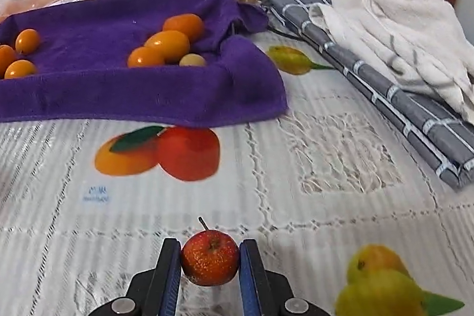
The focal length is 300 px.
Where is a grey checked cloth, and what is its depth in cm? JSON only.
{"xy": [462, 157], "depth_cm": 15.6}
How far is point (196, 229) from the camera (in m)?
0.160
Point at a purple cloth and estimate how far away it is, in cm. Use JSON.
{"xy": [84, 79], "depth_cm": 20.4}
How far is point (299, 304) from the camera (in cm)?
7.7
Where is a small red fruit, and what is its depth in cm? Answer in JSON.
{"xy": [209, 255], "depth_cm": 10.9}
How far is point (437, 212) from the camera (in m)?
0.160
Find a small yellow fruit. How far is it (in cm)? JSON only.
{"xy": [191, 57], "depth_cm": 23.4}
